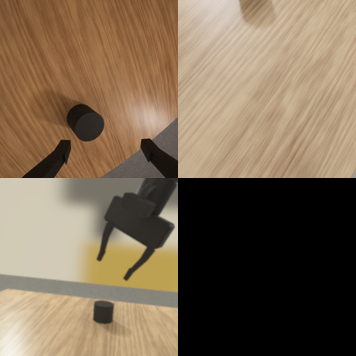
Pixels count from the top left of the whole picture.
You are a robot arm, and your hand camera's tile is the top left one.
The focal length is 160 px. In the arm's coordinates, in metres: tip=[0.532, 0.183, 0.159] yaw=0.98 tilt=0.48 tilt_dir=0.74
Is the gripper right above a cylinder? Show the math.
Cylinder: at (85, 122)
Going straight down, the gripper lands at: (65, 102)
Gap right in the image ≈ 0.019 m
Gap up in the image ≈ -0.023 m
Image right, in the arm's axes = (cos(yaw), sin(yaw)) = (cos(0.98), sin(0.98)) = (0.557, 0.830)
Image up, in the arm's axes = (-sin(yaw), cos(yaw)) = (-0.830, 0.557)
Move = gap right · image right + gap up · image up = 0.019 · (0.557, 0.830) + (-0.023) · (-0.830, 0.557) = (0.030, 0.003) m
New position = tip + move = (0.532, 0.183) + (0.030, 0.003) = (0.562, 0.186) m
Distance to move = √(0.030² + 0.003²) = 0.030 m
Lined up (within 0.02 m)? 0.030 ≥ 0.02, so no
